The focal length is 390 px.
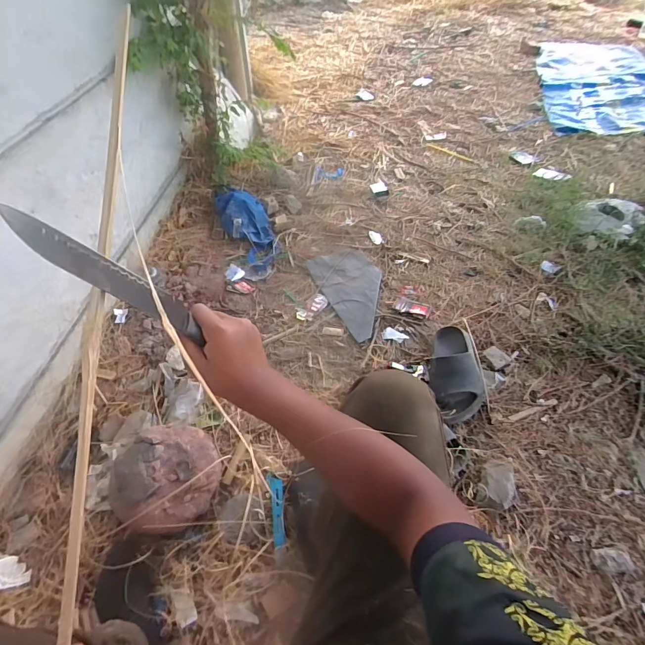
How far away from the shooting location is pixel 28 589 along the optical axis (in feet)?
2.456

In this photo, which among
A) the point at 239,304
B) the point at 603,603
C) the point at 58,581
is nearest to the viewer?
the point at 603,603

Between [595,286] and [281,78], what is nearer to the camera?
[595,286]

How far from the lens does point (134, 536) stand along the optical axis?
777mm

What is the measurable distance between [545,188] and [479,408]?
0.931 meters

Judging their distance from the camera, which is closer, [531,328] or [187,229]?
[531,328]

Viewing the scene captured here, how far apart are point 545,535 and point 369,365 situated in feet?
1.666

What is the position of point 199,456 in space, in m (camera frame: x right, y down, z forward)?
(-0.258, 0.281, 0.807)

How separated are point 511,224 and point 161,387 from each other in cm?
121.1

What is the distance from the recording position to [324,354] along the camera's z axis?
42.67 inches

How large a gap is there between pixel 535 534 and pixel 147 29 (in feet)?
5.663

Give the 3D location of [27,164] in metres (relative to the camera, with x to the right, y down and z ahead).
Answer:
(-0.662, -0.354, 0.866)

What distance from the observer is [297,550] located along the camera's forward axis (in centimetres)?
74.8

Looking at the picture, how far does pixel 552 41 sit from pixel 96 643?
2.997 metres

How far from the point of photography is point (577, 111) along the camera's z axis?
167.8 cm

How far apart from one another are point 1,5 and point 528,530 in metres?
1.461

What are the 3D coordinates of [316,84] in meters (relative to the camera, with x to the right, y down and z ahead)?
(-0.033, -1.380, 2.241)

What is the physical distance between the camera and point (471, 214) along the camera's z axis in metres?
1.376

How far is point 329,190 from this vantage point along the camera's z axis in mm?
1587

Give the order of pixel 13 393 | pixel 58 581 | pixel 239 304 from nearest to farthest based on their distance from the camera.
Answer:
pixel 58 581 → pixel 13 393 → pixel 239 304

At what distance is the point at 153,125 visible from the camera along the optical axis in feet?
4.454

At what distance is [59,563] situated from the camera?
0.778 m
